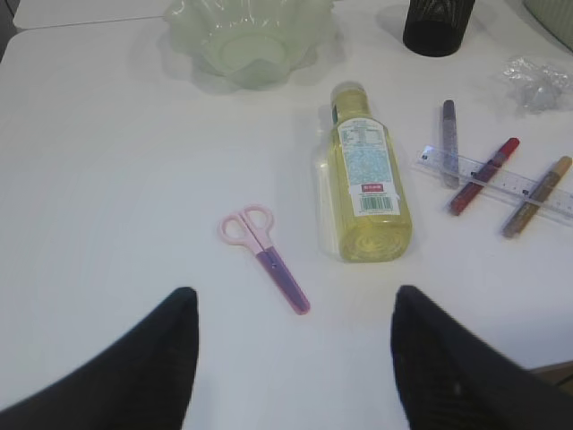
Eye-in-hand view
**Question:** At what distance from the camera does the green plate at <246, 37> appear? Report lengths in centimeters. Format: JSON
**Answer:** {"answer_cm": 63.1}

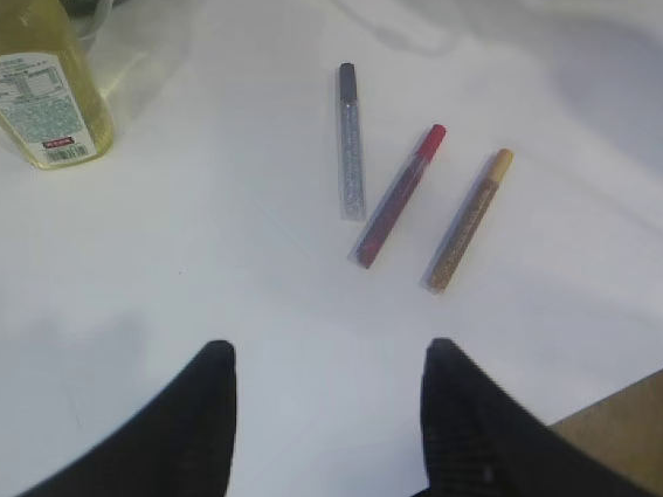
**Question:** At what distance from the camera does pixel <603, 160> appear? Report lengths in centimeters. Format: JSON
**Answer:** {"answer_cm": 46.5}

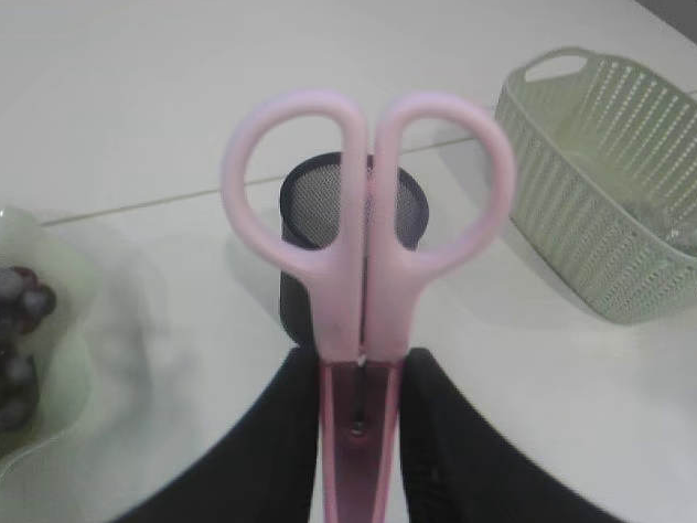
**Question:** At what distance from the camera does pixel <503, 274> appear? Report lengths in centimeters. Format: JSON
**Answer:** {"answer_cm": 41.7}

